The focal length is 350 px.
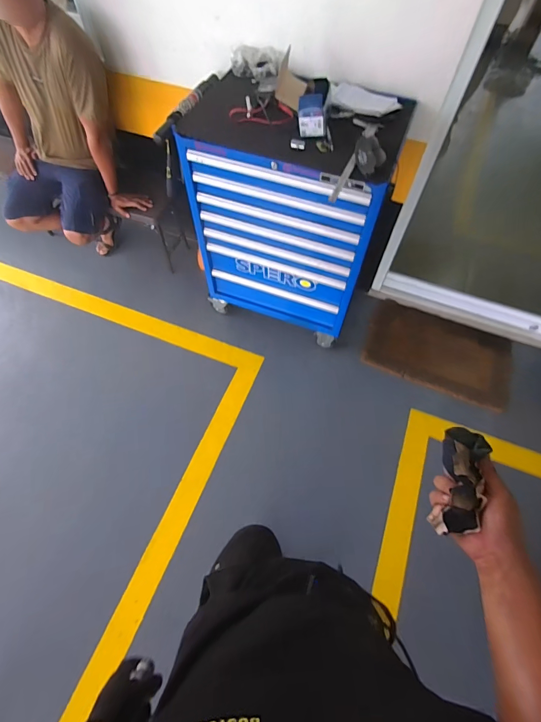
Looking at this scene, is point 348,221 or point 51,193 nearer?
point 348,221

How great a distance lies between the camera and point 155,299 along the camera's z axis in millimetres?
2130

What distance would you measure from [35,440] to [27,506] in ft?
0.962

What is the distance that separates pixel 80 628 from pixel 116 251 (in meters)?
1.801

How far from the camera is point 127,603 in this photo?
1.269 m

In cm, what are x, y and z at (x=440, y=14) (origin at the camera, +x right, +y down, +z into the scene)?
(49.2, -100.5, 101.3)

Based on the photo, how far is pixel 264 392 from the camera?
164.6 centimetres

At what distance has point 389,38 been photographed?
1.131 metres

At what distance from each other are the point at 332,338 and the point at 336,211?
2.184ft

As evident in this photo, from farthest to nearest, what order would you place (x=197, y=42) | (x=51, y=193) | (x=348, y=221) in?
(x=51, y=193), (x=197, y=42), (x=348, y=221)

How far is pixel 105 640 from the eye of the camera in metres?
1.204

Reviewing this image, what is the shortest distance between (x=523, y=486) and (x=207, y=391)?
1.377 m

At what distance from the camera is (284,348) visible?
178.6 cm

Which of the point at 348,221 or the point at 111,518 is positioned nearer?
the point at 348,221

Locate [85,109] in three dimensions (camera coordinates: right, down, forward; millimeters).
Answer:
(-696, -947, 1320)

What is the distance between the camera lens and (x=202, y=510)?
4.693 ft

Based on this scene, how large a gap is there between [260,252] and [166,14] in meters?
0.873

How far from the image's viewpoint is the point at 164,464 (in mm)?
1775

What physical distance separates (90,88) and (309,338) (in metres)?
1.311

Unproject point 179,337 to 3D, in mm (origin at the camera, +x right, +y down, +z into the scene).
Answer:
(-460, -121, 1769)

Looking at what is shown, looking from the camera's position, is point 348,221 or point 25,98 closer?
point 348,221

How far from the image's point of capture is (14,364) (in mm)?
1693

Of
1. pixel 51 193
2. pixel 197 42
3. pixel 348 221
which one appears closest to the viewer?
pixel 348 221
